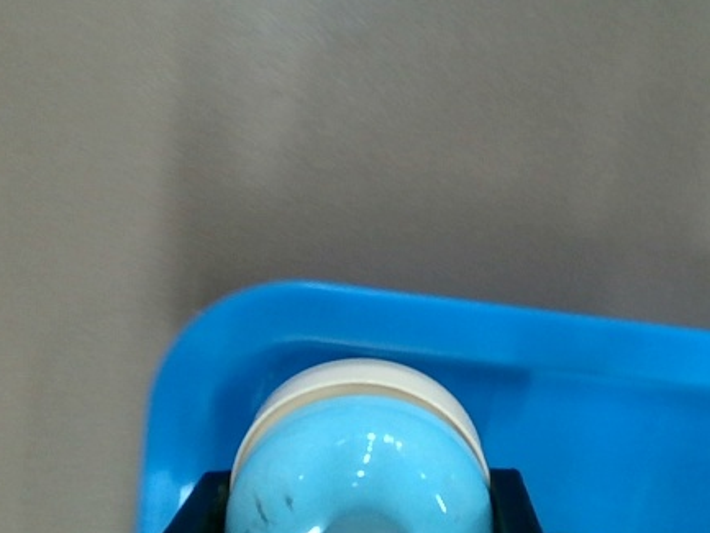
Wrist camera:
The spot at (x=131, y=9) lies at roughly 16.6 cm from the camera.
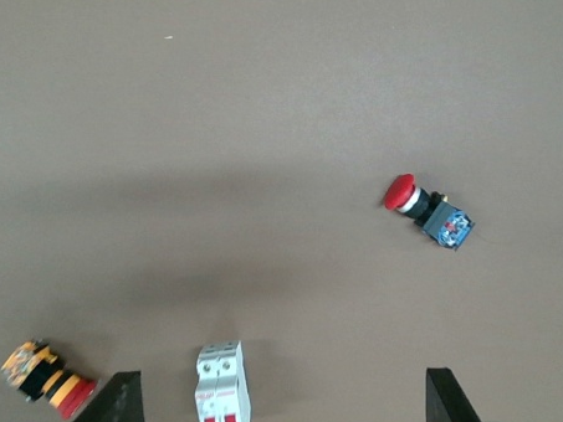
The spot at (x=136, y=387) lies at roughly 15.1 cm from the camera.
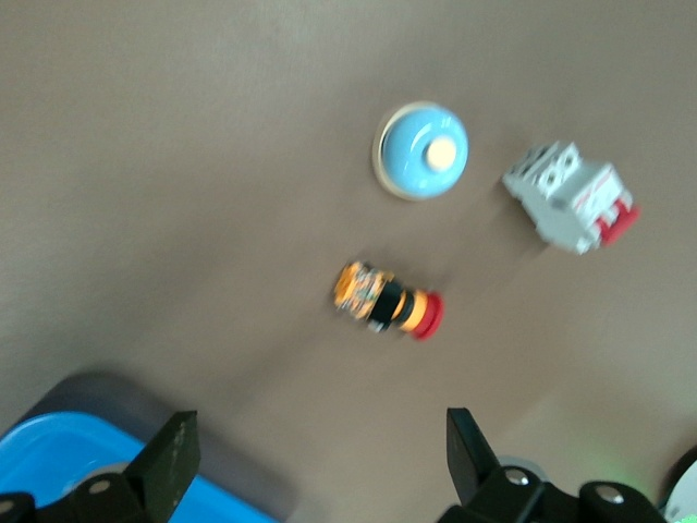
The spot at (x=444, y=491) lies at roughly 41.5 cm from the camera.
